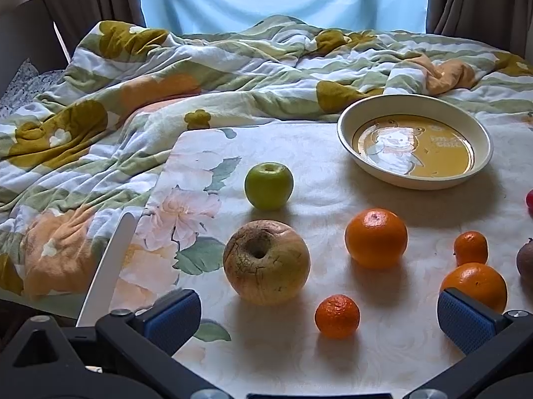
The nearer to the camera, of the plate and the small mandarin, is the small mandarin.
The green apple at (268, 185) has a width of 5.2cm.
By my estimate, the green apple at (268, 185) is 37.4cm from the camera.
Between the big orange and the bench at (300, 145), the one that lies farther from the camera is the bench.
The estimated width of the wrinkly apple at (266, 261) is 7.1cm.
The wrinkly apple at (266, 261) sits 28.3cm from the camera.
